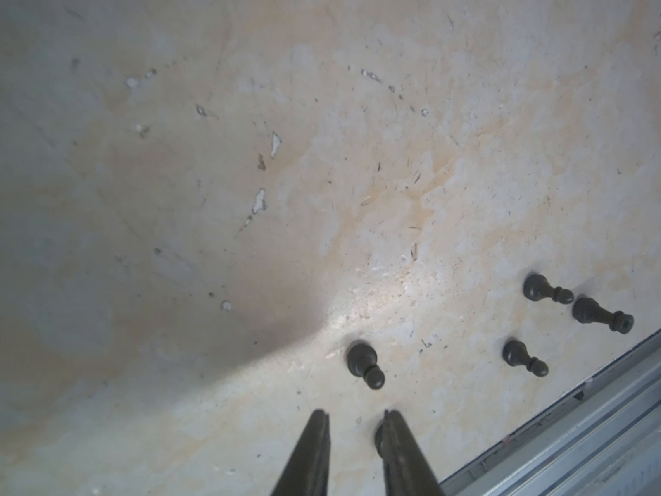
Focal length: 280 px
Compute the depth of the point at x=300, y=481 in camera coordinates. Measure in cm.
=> Its depth is about 6.2 centimetres.
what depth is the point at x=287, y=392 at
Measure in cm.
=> About 12.9 centimetres.
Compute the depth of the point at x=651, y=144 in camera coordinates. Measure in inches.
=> About 6.8 inches.
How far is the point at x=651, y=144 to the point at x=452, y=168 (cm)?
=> About 15.8 centimetres apart.
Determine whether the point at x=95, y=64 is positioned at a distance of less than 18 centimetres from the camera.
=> Yes.
